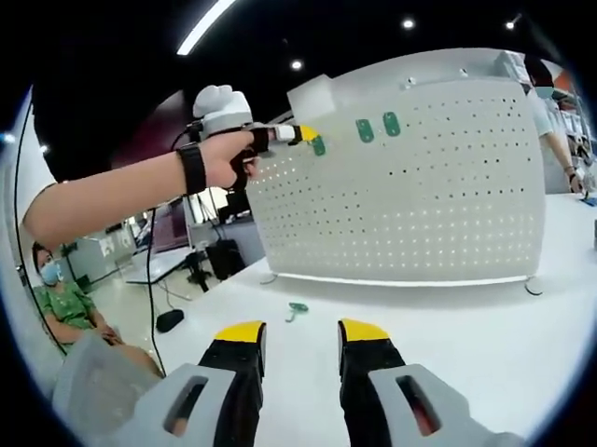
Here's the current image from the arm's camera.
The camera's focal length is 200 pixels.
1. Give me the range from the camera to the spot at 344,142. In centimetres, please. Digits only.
33.9
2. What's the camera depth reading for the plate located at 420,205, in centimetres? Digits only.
29.7
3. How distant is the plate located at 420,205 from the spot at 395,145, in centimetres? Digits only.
11.2
